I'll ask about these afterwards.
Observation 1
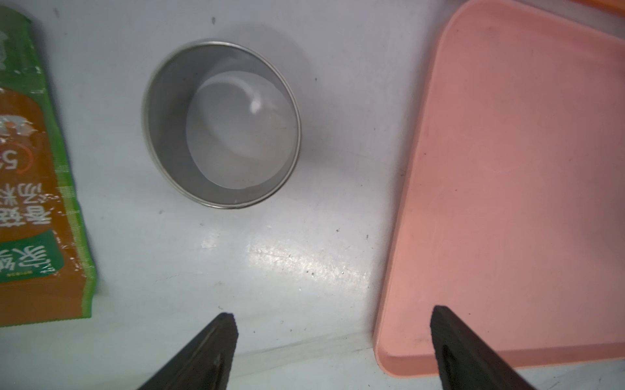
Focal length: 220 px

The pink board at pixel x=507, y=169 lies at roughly 6.8in from the camera.
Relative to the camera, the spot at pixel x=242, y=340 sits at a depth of 6.5in.
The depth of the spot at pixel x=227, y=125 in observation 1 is 5.1in.
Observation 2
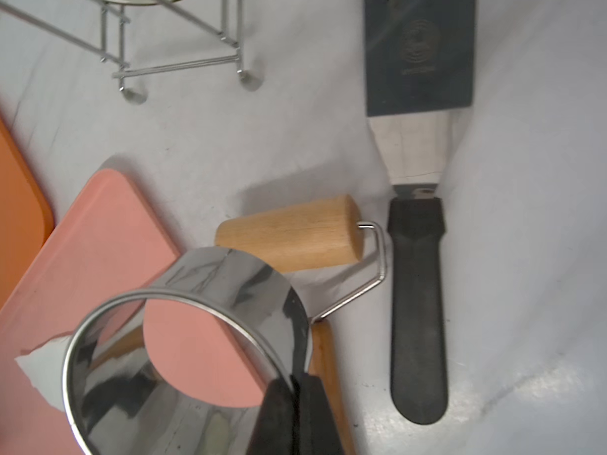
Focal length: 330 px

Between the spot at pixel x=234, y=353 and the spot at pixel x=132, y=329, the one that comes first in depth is the spot at pixel x=132, y=329.
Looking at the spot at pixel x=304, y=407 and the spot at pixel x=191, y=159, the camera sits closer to the spot at pixel x=304, y=407.
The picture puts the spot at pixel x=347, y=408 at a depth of 9.3in.
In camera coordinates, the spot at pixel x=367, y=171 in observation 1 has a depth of 6.0in.
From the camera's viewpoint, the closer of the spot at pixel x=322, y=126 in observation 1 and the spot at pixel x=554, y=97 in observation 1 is the spot at pixel x=322, y=126 in observation 1.
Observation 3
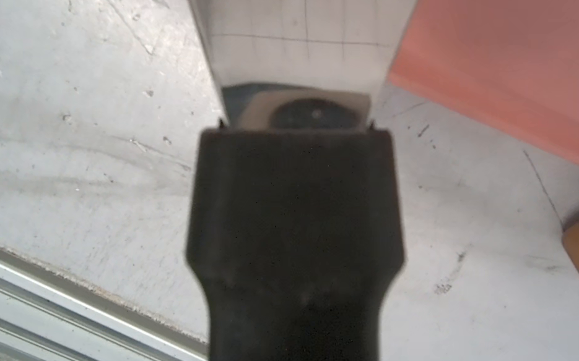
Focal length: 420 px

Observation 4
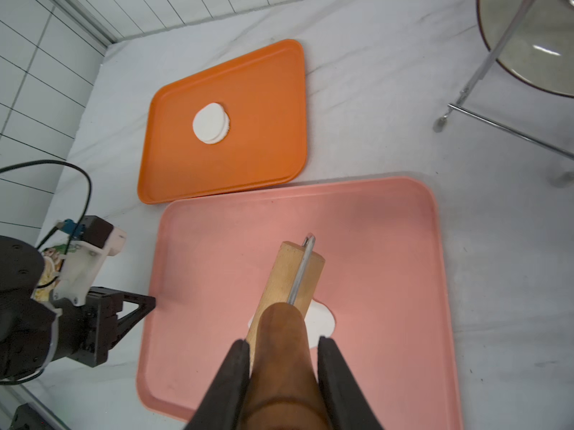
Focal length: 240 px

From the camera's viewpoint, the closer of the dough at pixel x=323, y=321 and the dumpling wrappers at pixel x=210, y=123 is the dough.
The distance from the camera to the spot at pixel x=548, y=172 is 9.2in.
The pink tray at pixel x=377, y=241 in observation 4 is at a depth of 10.7in.
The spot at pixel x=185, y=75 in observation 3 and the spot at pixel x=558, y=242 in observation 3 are 6.4in apart.
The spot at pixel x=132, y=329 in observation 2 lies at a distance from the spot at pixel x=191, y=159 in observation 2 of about 6.9in.
